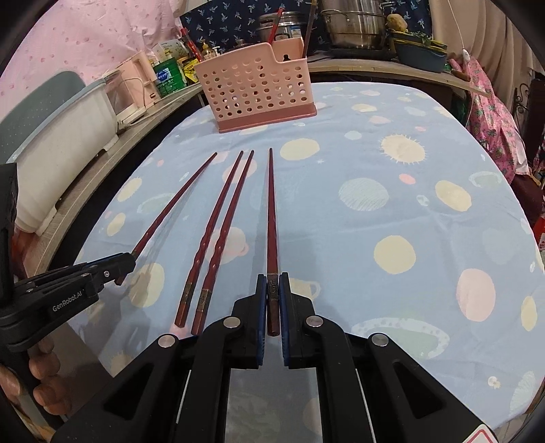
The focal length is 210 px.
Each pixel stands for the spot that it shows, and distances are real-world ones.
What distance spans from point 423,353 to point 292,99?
14.72 inches

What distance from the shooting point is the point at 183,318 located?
151 millimetres

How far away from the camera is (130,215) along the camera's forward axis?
27.1 cm

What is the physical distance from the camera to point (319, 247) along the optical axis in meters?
0.17

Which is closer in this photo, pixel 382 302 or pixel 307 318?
pixel 307 318

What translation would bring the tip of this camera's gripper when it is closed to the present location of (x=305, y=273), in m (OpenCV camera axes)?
(0.022, -0.003, 0.027)

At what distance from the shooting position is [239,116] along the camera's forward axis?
0.33 m

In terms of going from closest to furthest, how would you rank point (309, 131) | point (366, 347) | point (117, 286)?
point (366, 347) < point (117, 286) < point (309, 131)

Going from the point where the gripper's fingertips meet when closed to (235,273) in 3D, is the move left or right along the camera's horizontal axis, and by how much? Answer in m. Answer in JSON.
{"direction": "left", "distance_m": 0.033}

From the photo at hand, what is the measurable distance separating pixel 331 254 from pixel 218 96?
1.048ft

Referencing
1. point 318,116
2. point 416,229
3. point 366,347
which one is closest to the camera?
point 366,347

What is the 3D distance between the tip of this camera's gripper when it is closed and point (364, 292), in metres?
0.06

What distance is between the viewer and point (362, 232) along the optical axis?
0.541 ft

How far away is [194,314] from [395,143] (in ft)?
0.97

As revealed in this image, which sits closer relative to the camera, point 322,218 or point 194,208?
point 322,218

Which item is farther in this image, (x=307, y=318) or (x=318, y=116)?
(x=318, y=116)

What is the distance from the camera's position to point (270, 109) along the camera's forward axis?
0.32 meters

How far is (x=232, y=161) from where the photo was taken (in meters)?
0.28

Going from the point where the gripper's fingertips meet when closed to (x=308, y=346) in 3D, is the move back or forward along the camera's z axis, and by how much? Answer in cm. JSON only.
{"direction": "back", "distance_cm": 6.4}

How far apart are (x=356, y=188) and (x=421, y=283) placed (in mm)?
111

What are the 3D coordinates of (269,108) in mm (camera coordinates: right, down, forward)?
(-7, -204, 317)

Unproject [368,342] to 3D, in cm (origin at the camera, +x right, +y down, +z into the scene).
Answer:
(3.3, 4.0, 6.1)

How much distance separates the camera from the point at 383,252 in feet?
0.49

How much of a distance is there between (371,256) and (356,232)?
0.082 feet

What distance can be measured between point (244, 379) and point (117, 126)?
0.68m

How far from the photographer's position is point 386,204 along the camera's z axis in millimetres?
176

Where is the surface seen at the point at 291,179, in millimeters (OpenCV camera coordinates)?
(19, -54, 226)
